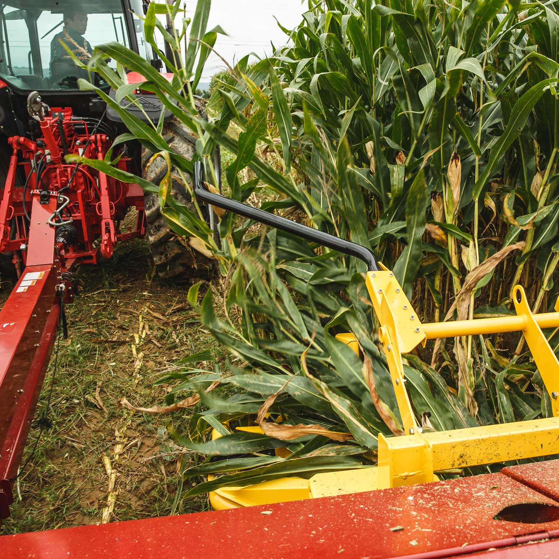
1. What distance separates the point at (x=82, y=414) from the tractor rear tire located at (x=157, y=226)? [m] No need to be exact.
1.8
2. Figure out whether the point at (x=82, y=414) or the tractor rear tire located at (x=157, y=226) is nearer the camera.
point at (x=82, y=414)
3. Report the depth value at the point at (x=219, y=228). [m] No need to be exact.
3.0
